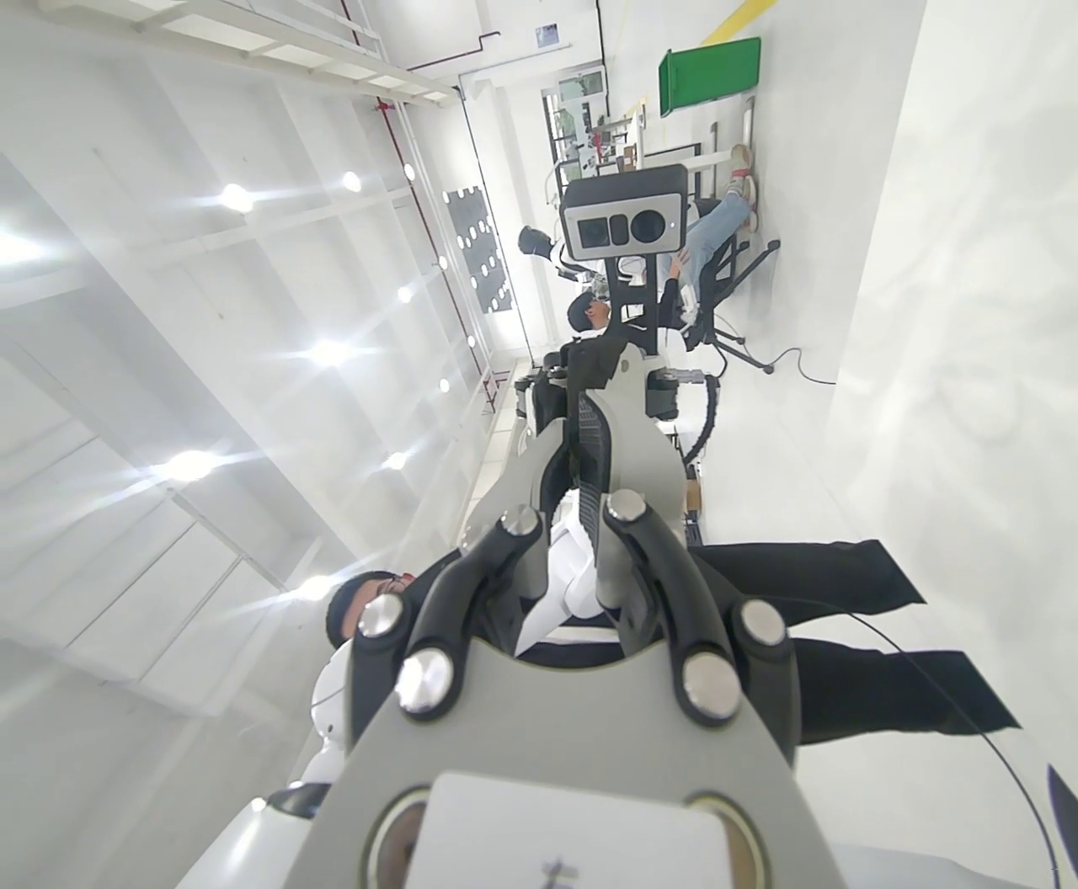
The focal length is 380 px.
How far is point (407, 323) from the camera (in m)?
5.38
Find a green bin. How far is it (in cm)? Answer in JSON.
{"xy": [697, 75], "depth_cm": 186.2}
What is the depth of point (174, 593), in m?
3.04
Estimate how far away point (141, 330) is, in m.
3.02
